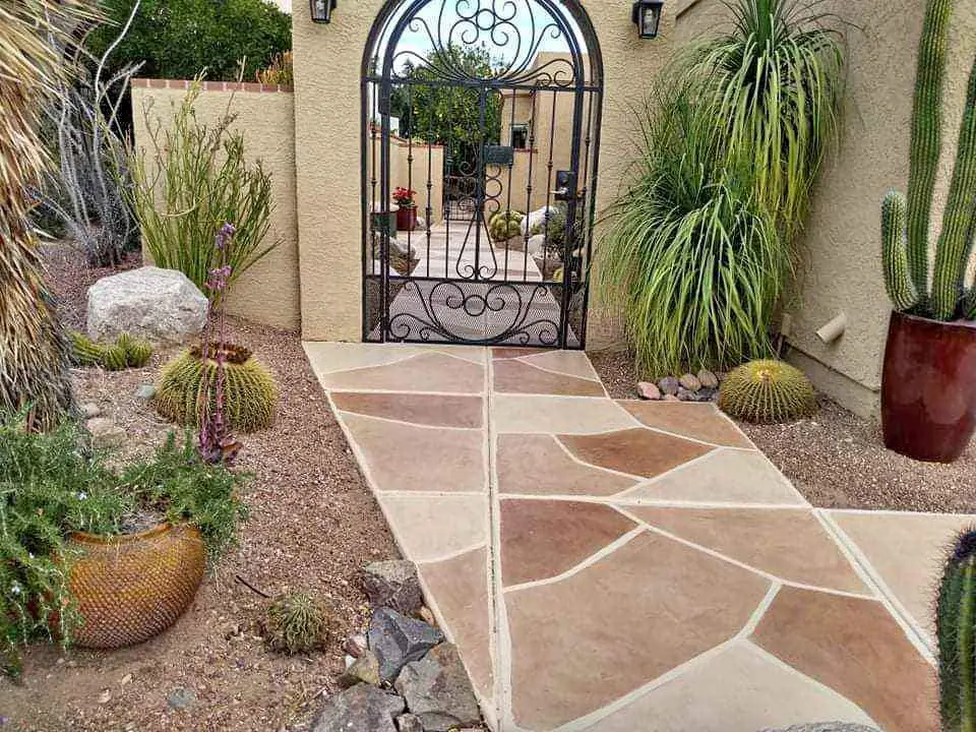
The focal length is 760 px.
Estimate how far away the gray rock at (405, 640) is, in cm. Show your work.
Edges: (380, 680), (440, 631)
Physical size ≈ 23.9 cm
Apparent size = sqrt((440 - 380)^2 + (680 - 631)^2) = 77 px
Depth = focal length * physical size / apparent size = 760 * 23.9 / 77 = 235.9 cm
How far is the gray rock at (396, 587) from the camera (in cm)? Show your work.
Edges: (363, 587), (421, 588)
Physical size ≈ 19.9 cm
Apparent size = sqrt((421 - 363)^2 + (588 - 587)^2) = 58 px
Depth = focal length * physical size / apparent size = 760 * 19.9 / 58 = 260.8 cm
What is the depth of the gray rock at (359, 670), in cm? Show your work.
Edges: (338, 679), (380, 679)
Physical size ≈ 12.0 cm
Apparent size = 380 - 338 = 42 px
Depth = focal length * physical size / apparent size = 760 * 12.0 / 42 = 217.1 cm
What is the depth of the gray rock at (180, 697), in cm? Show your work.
Edges: (166, 698), (197, 698)
Physical size ≈ 8.0 cm
Apparent size = 197 - 166 = 31 px
Depth = focal length * physical size / apparent size = 760 * 8.0 / 31 = 196.1 cm
